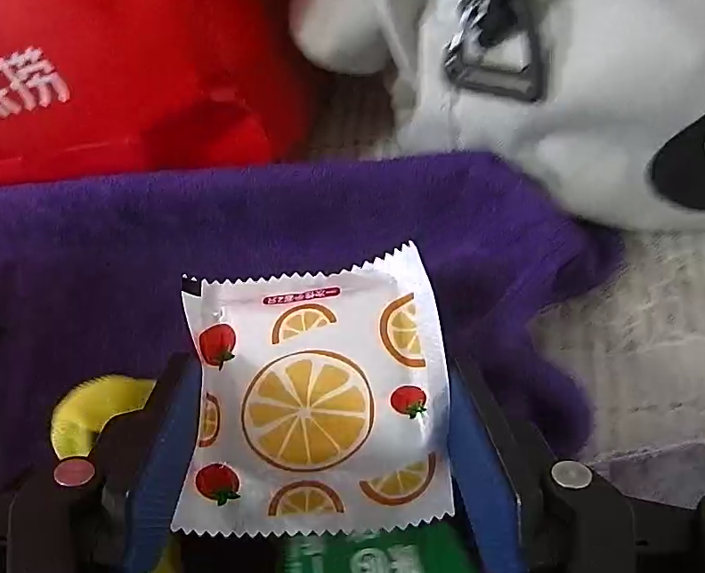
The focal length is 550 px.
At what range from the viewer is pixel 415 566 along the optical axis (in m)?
0.113

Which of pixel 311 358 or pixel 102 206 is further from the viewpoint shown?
pixel 102 206

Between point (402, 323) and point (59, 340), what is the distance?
16.8 centimetres

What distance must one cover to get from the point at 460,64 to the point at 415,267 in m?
0.070

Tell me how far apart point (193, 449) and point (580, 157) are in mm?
136

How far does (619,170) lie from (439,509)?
11.4 centimetres

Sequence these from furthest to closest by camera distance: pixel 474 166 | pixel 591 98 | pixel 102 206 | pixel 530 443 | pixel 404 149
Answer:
pixel 102 206, pixel 404 149, pixel 474 166, pixel 591 98, pixel 530 443

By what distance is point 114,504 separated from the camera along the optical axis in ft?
0.227

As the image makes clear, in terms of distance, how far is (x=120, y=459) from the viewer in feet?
0.256

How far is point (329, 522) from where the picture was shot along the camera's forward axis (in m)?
0.109

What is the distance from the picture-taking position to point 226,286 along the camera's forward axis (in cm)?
12.8

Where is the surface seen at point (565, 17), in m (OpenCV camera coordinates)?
(0.060, -0.072, 0.129)

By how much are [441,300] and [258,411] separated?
0.069 m

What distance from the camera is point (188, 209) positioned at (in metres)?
0.206

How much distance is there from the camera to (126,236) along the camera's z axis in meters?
0.222

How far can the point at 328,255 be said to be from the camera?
0.195 meters

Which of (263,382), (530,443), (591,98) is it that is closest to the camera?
(530,443)

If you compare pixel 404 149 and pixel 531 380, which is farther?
pixel 404 149

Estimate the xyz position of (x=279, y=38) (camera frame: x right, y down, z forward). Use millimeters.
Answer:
(-28, -98, 202)

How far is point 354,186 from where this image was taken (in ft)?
0.605

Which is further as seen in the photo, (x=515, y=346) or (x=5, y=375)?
(x=5, y=375)

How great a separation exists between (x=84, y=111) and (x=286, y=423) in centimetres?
15.1

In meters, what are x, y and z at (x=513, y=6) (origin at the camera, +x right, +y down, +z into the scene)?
(0.046, -0.077, 0.135)
